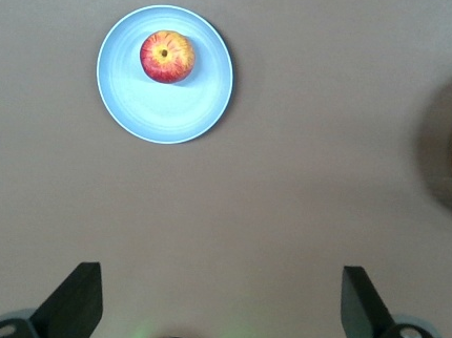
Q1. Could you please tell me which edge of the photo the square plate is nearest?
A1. The top edge, but the plate is round

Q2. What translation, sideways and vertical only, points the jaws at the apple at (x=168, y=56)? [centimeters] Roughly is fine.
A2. 10 cm left and 13 cm up

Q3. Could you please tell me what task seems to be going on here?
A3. Possibly moving fruit onto or off a plate

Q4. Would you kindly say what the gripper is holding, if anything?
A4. Nothing; its jaws are open and empty

